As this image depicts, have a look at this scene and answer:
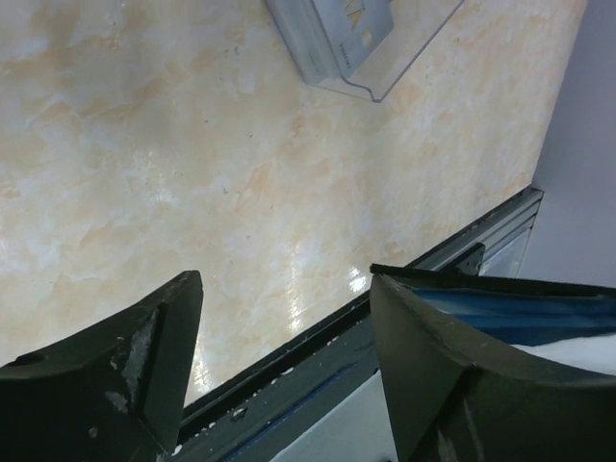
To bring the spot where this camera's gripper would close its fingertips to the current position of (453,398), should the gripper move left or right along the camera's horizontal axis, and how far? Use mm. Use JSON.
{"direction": "right", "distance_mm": 36}

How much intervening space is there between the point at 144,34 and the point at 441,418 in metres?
0.213

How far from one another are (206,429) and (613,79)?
2.390ft

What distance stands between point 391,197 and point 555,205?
19.38 inches

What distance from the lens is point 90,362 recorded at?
0.069 metres

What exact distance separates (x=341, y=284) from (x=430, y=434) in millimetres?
338

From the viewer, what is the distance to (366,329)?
0.489m

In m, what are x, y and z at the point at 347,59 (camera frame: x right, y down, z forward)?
(0.025, -0.110, 0.268)

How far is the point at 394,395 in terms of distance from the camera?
0.389 feet

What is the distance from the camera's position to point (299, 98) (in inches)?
11.53

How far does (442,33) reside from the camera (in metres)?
0.379

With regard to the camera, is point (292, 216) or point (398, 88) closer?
point (292, 216)

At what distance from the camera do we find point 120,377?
0.252 feet

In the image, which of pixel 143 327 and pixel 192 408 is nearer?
pixel 143 327

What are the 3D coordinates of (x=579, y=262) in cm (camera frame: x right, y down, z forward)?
(48.7, 5.6, 77.1)

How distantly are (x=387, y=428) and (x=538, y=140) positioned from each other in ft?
1.696

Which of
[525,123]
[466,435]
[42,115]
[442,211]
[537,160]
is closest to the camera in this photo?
[466,435]

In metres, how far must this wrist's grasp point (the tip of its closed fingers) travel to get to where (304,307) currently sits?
0.256

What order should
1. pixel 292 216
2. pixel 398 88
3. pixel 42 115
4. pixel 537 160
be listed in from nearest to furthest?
pixel 42 115, pixel 292 216, pixel 398 88, pixel 537 160

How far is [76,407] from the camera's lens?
6.1 cm

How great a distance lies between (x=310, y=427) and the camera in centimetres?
49.6

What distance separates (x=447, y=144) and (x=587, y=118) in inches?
14.66

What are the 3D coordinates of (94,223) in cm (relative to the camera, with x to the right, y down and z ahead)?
(-11.9, -0.4, 22.4)

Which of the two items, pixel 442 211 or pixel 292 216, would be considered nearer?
pixel 292 216

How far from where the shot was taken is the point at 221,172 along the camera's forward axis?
271mm

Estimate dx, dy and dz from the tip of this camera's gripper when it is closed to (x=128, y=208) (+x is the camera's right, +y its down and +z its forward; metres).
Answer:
(-0.095, -0.032, 0.086)

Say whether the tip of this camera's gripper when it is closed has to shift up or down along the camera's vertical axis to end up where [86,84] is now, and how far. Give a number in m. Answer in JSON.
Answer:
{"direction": "up", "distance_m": 0.091}
